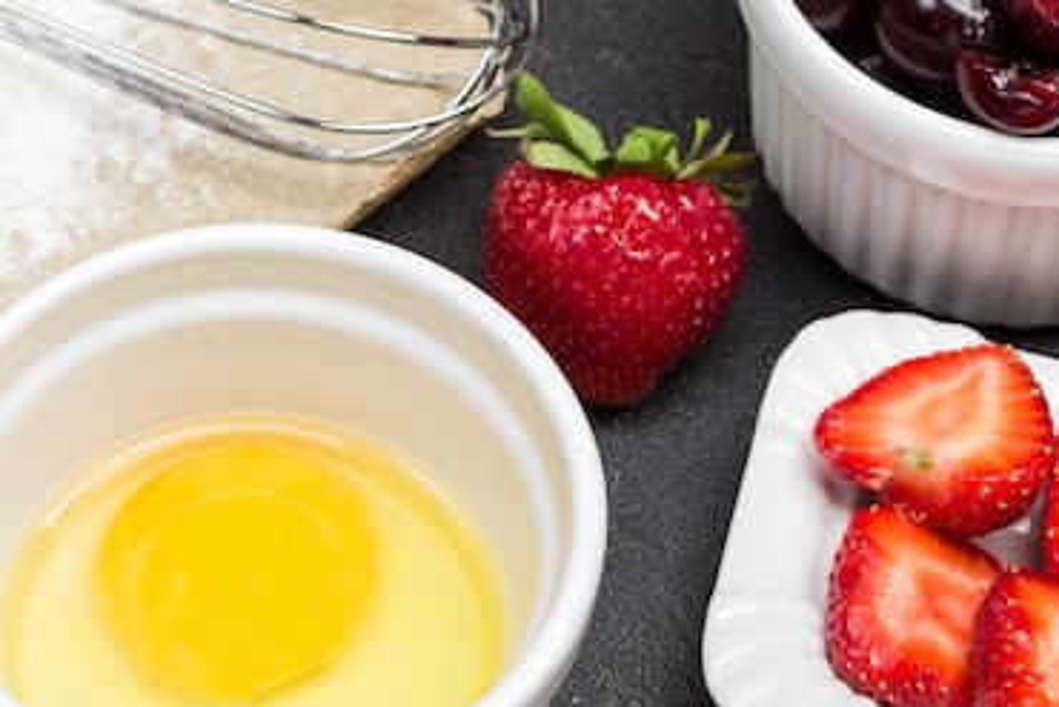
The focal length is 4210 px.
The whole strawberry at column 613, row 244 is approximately 40 mm in width.
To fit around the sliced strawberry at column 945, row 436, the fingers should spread 25 mm.
